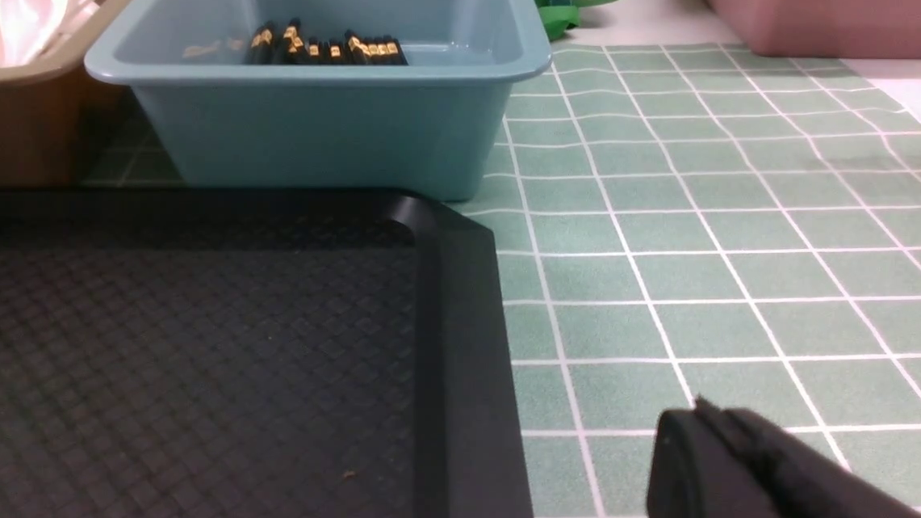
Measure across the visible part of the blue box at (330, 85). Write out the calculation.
Actual span ≈ 18.3 cm
Endpoints: (127, 85), (513, 85)
Span in pixels = 513 - 127 = 386 px
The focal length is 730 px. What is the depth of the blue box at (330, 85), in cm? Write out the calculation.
Distance from the camera = focal length * actual span / span in pixels = 730 * 18.3 / 386 = 34.6 cm
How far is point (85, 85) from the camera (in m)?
0.41
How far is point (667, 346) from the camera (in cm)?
33.3
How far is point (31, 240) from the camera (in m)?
0.38
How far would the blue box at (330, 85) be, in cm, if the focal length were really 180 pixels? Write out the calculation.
Distance from the camera = focal length * actual span / span in pixels = 180 * 18.3 / 386 = 8.5 cm
